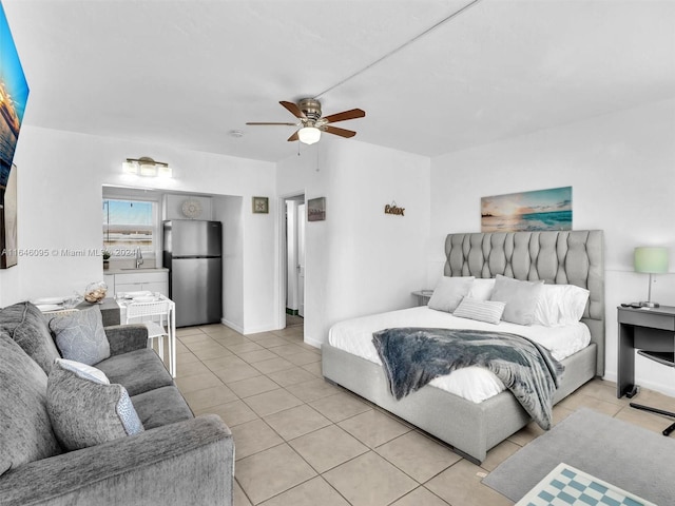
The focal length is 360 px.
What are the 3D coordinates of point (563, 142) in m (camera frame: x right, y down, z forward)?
(2.38, -1.16, 3.77)

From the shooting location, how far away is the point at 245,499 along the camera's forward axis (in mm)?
1919

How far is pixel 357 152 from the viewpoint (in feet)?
14.5

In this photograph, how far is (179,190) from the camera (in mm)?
4699

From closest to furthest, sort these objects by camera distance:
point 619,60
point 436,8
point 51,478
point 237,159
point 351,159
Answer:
point 51,478 < point 436,8 < point 619,60 < point 351,159 < point 237,159

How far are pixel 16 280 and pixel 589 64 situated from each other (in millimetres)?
5217

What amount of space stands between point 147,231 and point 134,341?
383 centimetres

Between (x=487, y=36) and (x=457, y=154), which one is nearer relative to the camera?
(x=487, y=36)

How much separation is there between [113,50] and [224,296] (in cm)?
429

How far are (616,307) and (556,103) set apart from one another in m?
1.99

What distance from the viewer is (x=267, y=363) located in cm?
409

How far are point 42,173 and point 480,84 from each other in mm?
4410

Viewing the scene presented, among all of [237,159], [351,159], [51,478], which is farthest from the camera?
[237,159]

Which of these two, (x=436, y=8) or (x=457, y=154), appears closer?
(x=436, y=8)

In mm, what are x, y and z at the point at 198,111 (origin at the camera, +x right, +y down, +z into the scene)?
(-1301, -1331, 3369)

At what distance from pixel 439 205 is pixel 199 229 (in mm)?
3755

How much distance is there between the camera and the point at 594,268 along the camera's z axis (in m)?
3.48

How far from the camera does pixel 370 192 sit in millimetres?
4562

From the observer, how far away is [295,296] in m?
6.91

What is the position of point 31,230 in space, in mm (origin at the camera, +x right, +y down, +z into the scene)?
(-3212, -238, 3766)

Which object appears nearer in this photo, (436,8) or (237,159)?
(436,8)

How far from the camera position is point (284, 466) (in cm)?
221

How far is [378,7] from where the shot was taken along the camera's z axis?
6.33 ft
